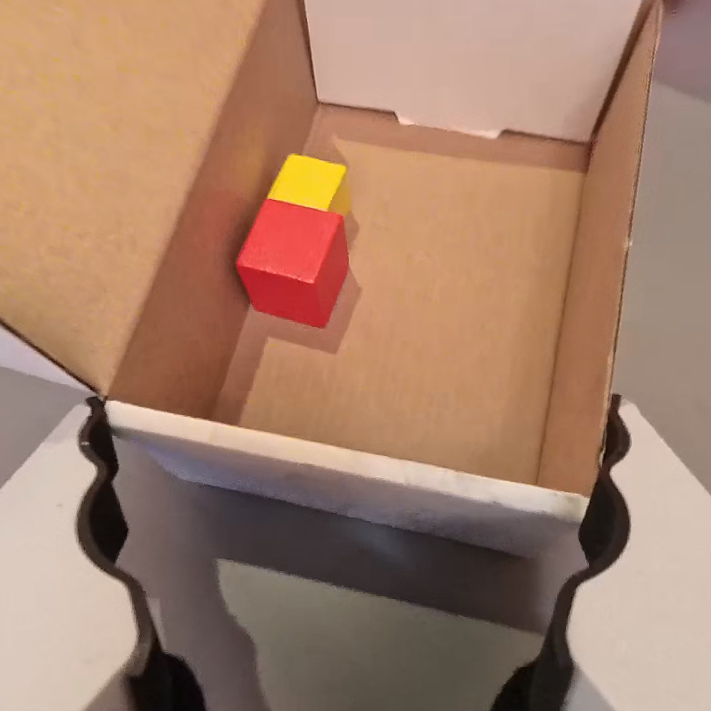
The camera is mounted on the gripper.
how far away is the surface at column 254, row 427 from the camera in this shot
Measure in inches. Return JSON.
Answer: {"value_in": 7.0}
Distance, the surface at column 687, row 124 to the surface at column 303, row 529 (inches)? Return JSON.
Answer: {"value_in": 7.8}
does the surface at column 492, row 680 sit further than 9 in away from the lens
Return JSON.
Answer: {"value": false}
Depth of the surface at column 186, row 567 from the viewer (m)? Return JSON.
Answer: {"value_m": 0.159}
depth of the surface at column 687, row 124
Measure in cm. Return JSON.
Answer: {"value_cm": 22.4}
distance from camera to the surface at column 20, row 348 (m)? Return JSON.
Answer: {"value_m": 0.116}
